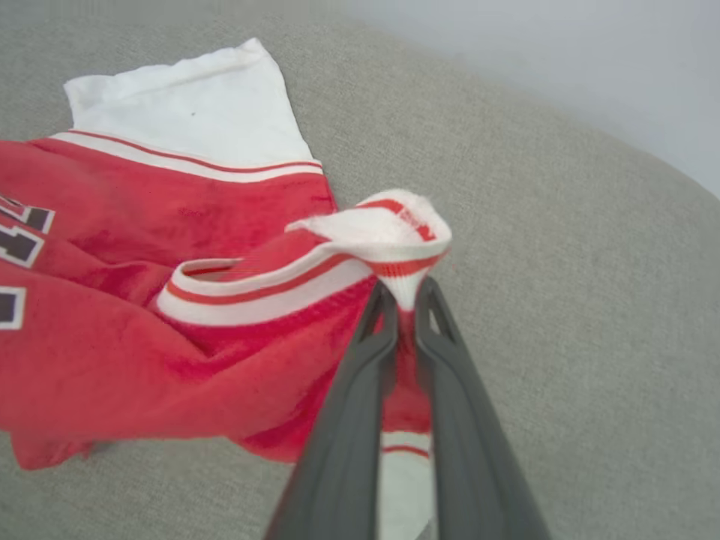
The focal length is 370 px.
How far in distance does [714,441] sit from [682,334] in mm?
74

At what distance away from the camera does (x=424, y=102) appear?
0.293 m

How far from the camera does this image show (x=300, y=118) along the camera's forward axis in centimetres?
27.0

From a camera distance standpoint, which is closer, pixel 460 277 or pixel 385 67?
pixel 460 277

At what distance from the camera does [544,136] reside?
29.9 centimetres

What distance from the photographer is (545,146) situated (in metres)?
0.293

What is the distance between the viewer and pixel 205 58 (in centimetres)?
28.2

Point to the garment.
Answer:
[112, 300]

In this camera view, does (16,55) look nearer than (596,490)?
No

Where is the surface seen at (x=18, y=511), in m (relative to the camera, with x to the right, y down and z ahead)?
(-0.168, 0.119, 0.188)

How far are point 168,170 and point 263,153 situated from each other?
0.188 ft

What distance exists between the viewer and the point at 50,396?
0.418 ft

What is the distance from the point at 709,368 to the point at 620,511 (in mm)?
129

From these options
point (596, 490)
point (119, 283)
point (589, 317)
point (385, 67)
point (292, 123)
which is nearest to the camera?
point (119, 283)

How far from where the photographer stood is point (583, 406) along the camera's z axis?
216 millimetres

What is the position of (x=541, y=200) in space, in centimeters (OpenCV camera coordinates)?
(14.0, -5.4, 26.7)

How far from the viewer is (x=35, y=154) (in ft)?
0.653

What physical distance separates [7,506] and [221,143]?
0.226 meters
